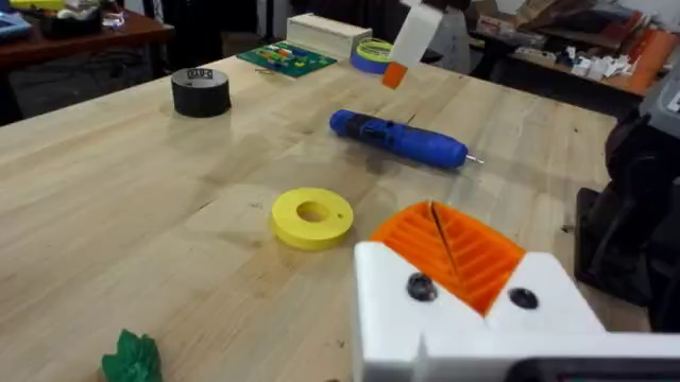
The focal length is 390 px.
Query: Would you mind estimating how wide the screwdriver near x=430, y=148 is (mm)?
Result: 43
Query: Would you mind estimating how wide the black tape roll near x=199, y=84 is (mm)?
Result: 81
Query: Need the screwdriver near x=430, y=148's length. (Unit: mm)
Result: 210
